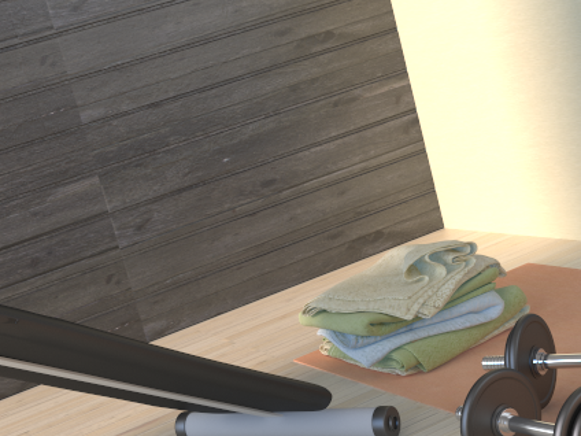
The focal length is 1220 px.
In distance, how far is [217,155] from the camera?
3.46 metres

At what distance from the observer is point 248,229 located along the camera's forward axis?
3521 mm

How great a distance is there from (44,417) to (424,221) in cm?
141

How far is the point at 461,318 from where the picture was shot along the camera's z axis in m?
2.62

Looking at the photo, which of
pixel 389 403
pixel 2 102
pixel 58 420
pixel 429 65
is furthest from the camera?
pixel 429 65

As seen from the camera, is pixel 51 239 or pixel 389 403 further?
pixel 51 239

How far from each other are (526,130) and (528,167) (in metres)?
0.11

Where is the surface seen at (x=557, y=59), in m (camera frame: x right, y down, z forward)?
(0.67, -0.40, 3.15)

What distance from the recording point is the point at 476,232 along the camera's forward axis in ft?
12.1

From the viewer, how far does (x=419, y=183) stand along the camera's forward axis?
12.4 feet

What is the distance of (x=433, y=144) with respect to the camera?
3748 millimetres

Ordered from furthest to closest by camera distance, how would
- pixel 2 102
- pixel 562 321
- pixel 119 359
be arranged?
1. pixel 2 102
2. pixel 562 321
3. pixel 119 359

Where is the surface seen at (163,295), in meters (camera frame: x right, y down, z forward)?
(-0.36, 0.22, 3.41)

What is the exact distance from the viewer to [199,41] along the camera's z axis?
3428mm

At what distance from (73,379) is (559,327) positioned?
117cm

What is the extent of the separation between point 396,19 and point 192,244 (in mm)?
935

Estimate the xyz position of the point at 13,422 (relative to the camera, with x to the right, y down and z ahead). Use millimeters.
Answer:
(-692, 511, 2974)

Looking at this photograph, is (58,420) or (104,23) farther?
(104,23)

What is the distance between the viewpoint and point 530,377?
218cm

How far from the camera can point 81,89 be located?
3.27m

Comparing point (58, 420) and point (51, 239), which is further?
point (51, 239)

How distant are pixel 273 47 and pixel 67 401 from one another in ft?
3.90

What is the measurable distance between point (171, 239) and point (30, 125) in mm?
514
